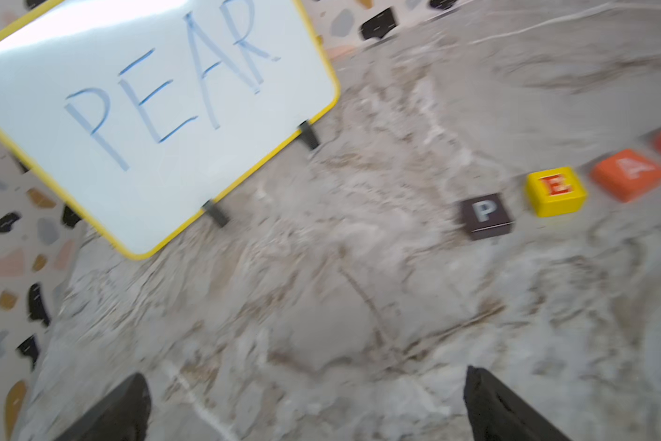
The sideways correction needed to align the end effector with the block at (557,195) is 187 mm right.
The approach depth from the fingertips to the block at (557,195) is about 154 mm.
